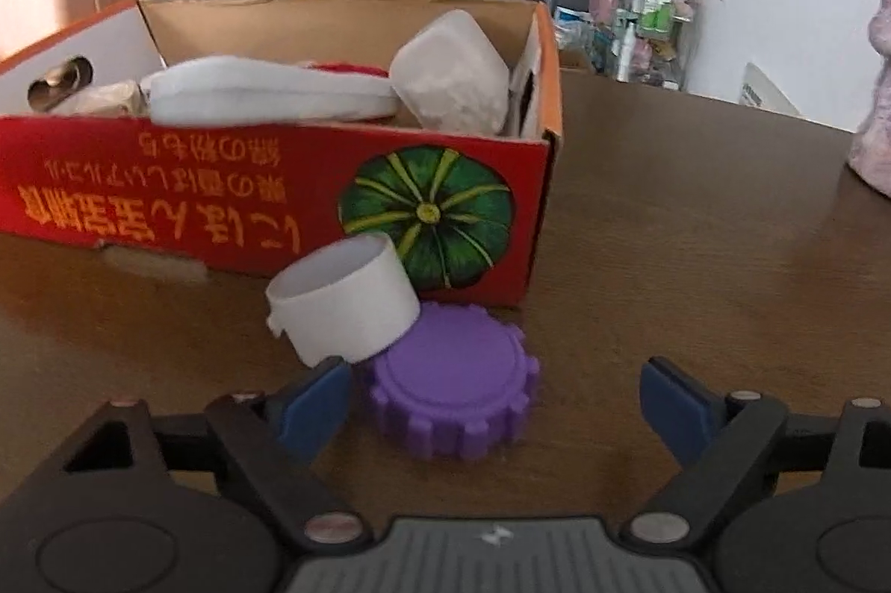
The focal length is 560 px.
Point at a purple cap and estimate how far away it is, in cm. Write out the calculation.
Location: (453, 387)
Endpoints: (370, 379), (537, 382)
Size in the image = √((537 - 370)² + (382 - 379)²) = 167 px
True size ≈ 5.0 cm
Distance = focal length × true size / size in the image = 560 × 5.0 / 167 = 16.8 cm
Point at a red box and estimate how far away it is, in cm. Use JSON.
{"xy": [246, 198], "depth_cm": 18.3}
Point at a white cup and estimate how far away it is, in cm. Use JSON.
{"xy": [346, 303], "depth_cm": 15.5}
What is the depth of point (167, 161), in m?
0.174
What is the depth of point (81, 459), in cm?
6.3
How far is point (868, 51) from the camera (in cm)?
70.9
